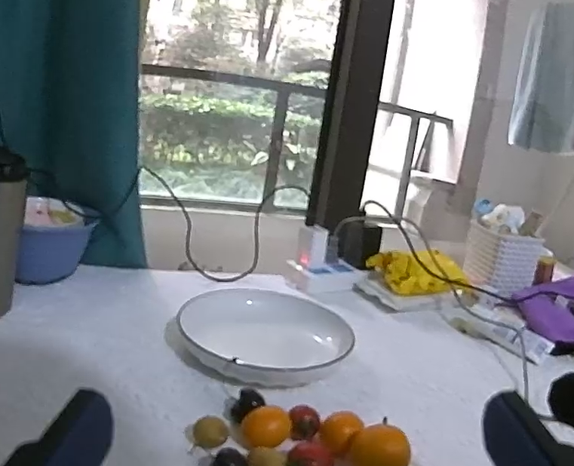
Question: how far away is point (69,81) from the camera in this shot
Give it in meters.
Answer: 0.522 m

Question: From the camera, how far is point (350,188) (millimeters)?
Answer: 748 mm

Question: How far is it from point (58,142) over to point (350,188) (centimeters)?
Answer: 45.3 cm

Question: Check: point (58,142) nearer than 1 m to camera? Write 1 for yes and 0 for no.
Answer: 1

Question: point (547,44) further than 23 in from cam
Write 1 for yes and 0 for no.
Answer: 1

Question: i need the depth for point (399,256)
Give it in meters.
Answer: 0.634 m

